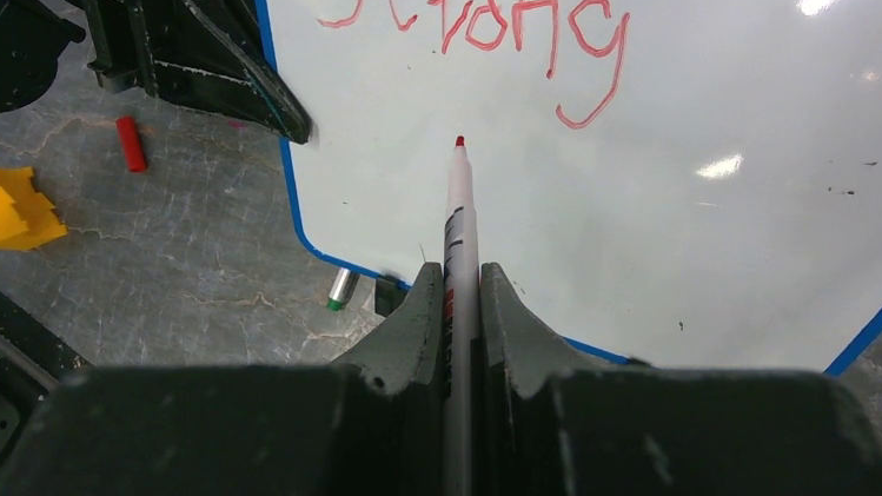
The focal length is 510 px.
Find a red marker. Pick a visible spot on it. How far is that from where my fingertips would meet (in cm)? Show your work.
Where the fingertips would meet: pixel (467, 273), depth ≈ 14.9 cm
Red marker: pixel (125, 124), depth ≈ 37.8 cm
Ahead = object depth - fingertip depth = 37.8 - 14.9 = 22.9 cm
Right of the fingertips ≈ -25.8 cm
Down from the fingertips ≈ -8.5 cm
Straight-line distance = √(ahead² + right² + down²) = √(22.9² + (-25.8)² + (-8.5)²) = 35.5 cm
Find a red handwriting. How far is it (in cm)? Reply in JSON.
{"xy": [523, 6], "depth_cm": 19.2}
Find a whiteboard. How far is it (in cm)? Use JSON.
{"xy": [703, 100], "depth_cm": 19.1}
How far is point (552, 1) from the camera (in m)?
0.188
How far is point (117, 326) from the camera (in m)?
0.368
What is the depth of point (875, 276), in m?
0.208
